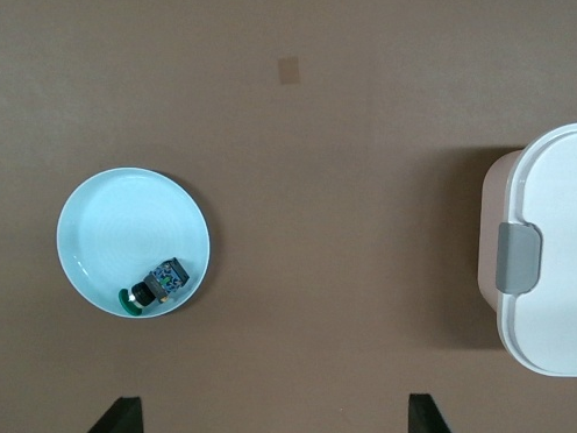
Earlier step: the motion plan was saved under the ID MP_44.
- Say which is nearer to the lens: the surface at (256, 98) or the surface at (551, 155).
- the surface at (551, 155)
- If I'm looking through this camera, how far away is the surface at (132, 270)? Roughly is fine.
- 0.57 m
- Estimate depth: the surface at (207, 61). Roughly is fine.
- 0.54 m
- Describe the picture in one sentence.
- A top-down view of a brown surface shows a small dark toy-like object with a green end on a pale blue round plate at left, and a container with a white lid and grey latch at right.
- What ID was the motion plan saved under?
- The motion plan was saved under the ID MP_44.
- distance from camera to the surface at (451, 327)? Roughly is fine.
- 0.56 m
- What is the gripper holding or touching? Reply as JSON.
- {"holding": null, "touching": null}
